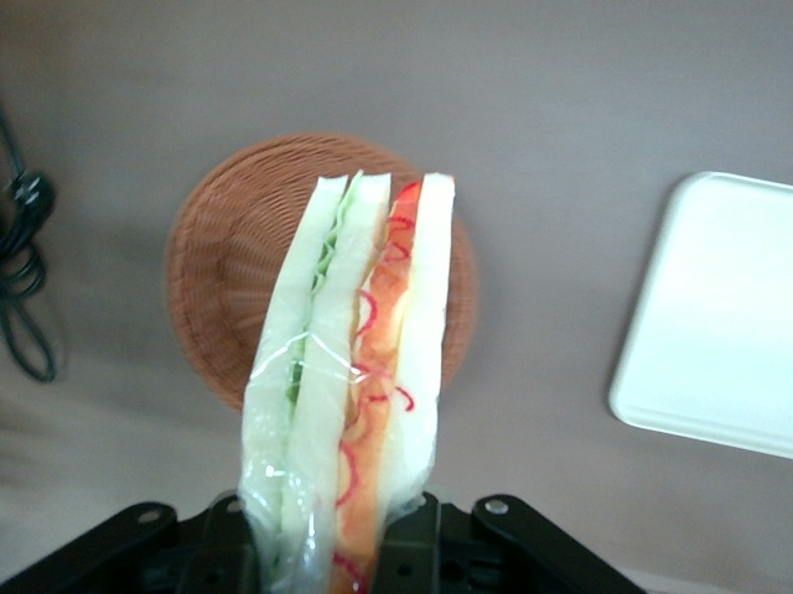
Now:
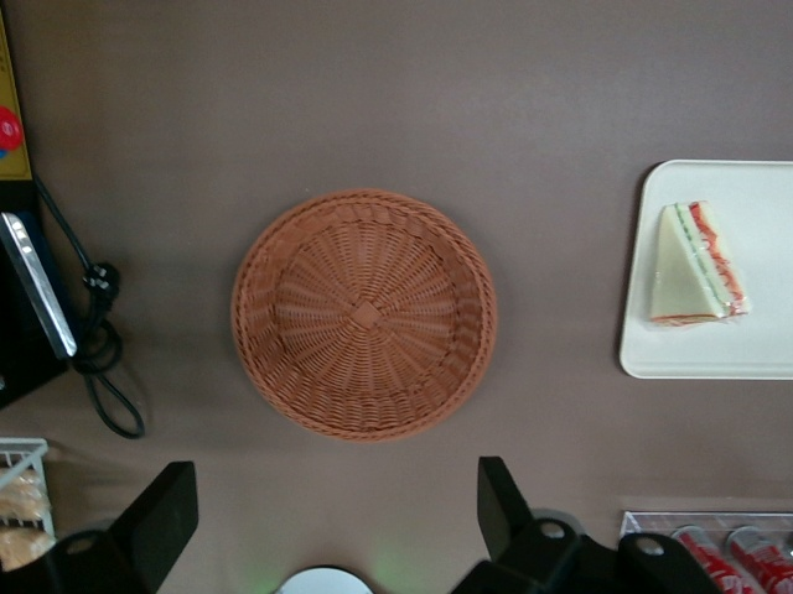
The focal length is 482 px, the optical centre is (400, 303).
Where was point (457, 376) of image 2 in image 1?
hidden
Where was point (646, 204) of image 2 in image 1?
[673, 221]
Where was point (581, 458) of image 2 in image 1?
[546, 505]
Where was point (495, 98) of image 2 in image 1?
[516, 62]
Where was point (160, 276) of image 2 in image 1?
[101, 202]
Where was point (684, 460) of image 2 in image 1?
[666, 531]
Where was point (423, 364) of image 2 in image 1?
hidden
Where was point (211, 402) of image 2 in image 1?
[135, 358]
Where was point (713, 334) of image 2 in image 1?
[725, 390]
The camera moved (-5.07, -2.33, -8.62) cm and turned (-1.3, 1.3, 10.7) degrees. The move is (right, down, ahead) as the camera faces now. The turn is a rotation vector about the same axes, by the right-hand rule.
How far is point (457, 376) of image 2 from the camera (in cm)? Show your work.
Same point in image 1: hidden, so can't triangulate
Depth by eye ≈ 57.1 cm
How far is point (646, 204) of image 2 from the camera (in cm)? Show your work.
Same point in image 1: (673, 221)
Lens distortion: small
Without the rotation = (673, 221) rotated by (1.3, -1.3, -10.7) degrees = (639, 163)
Parallax in y = 163 - 204 = -41 px
Pixels from centre = 163 - 303 = -140 px
Depth = (focal length * move down - pixels from centre * move ahead) / parallax = (482 * (-2.33) - (-140) * (-8.62)) / (-41) = (-1123.06 - 1206.8) / (-41) = -2329.86 / (-41) = 56.8 cm
